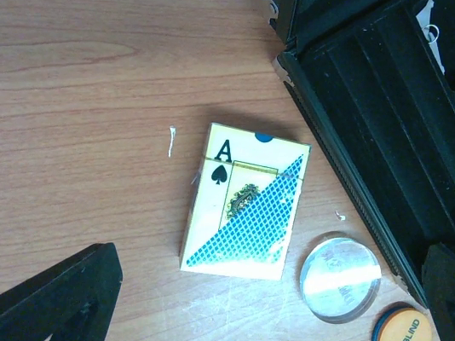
**Question:** To withdraw sideways from the blue-white card box at column 243, row 206, should the gripper move to the left or to the right?
A) right
B) left
**Answer:** A

**Question:** To reach the small white tag at column 430, row 32, which way would the blue-white card box at column 243, row 206 need to slide across the image, right or left?
A) left
B) right
**Answer:** B

**Question:** gripper too close to the orange disc at column 400, row 331. which way should it move sideways, left or right?
A) right
B) left
**Answer:** B

**Question:** To drag the blue-white card box at column 243, row 206 across to the orange disc at column 400, row 331, does it go up or down in the image?
A) down
B) up
**Answer:** A

**Question:** If the robot picked up the orange disc at column 400, row 331, which way would it have to carry it in the image to reach the small white tag at column 430, row 32, down or up?
A) up
B) down
**Answer:** A

